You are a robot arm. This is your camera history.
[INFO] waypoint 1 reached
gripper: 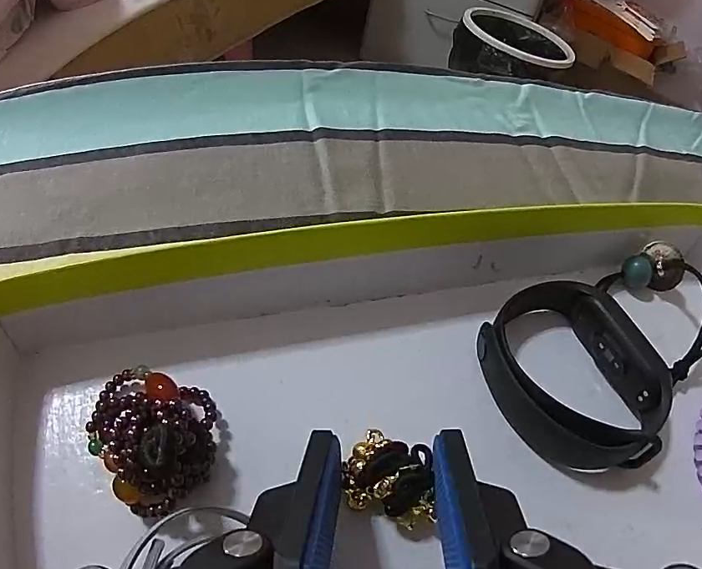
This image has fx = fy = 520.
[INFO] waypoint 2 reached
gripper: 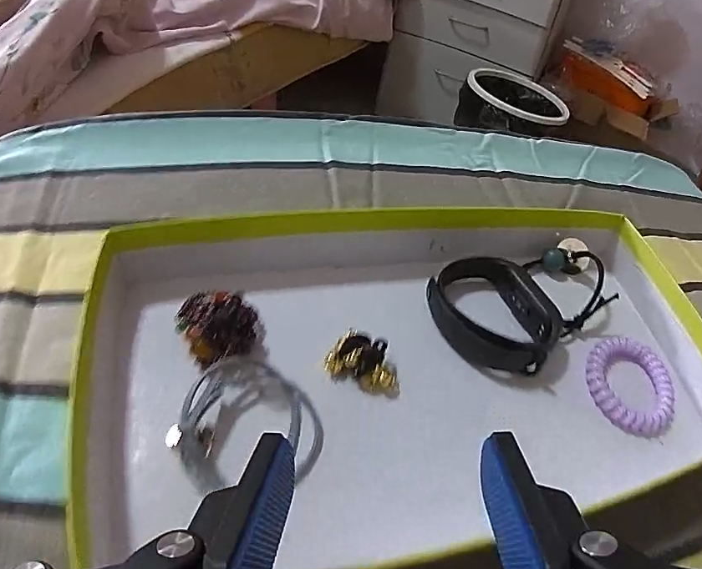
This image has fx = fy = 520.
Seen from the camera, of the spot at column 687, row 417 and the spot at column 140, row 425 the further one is the spot at column 687, row 417.
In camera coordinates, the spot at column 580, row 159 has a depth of 37 cm.
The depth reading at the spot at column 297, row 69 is 101 cm.
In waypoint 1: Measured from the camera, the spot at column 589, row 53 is 114 cm away.
